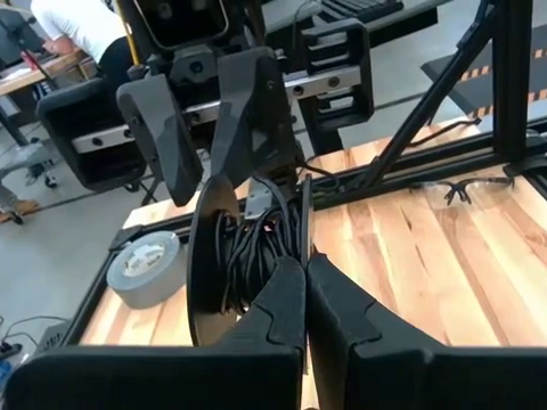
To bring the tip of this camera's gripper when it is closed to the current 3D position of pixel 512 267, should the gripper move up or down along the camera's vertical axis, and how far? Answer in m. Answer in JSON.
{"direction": "down", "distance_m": 0.054}

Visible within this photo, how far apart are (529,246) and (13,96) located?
379.0 cm

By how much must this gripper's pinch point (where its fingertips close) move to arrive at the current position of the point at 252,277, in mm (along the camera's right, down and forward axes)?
(-17, 4, 15)

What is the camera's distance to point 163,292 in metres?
0.589

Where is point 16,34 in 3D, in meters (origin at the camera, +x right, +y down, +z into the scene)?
(-2.261, -1.499, 3.217)

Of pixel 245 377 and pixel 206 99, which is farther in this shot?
pixel 206 99

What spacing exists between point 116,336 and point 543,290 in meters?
0.574

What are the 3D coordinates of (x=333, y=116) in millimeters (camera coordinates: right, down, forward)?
(35, -52, 220)

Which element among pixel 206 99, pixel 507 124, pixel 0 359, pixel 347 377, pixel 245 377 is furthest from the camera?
pixel 0 359

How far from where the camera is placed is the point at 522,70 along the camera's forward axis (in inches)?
19.58

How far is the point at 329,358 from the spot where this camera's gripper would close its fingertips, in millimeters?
34

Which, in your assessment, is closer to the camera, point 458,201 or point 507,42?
point 507,42

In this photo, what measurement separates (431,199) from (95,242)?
7.440 feet

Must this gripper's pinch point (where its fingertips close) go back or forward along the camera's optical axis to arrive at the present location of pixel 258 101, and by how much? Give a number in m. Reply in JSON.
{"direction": "forward", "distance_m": 0.079}

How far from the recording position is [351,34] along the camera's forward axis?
20.2 cm

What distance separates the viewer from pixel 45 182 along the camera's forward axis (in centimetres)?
346.5

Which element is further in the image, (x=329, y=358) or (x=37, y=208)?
(x=37, y=208)

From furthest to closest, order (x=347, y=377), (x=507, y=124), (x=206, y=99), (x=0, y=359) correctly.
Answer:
(x=0, y=359) > (x=507, y=124) > (x=206, y=99) > (x=347, y=377)

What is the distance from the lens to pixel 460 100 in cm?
221.4

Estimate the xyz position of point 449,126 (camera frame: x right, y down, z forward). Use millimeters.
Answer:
(333, -147, 697)

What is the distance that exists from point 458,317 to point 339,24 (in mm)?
353

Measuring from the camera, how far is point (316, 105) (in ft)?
0.730

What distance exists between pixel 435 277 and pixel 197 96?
1.260 feet

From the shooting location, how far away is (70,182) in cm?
334.7

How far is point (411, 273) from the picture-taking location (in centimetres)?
47.8

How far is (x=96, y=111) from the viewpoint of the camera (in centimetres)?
21.0

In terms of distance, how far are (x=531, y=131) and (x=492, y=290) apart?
0.966 ft
